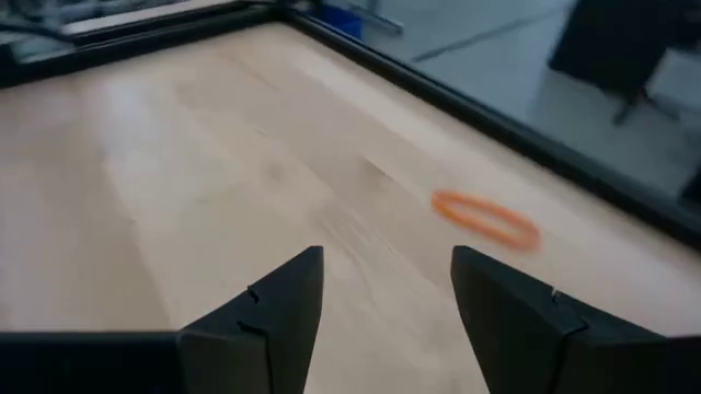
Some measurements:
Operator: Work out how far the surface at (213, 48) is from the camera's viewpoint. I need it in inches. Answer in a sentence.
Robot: The distance from the camera to the surface at (213, 48) is 18.7 inches.
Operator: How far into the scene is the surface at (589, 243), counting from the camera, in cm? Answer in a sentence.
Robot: The surface at (589, 243) is at a depth of 24.5 centimeters.
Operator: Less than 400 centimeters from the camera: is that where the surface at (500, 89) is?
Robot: Yep
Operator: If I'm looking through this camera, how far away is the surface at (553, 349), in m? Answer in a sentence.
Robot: The distance between the lens and the surface at (553, 349) is 0.061 meters.
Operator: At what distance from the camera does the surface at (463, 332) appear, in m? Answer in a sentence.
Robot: The camera sees the surface at (463, 332) at a depth of 0.201 meters.
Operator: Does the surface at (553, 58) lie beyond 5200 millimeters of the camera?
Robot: Nope
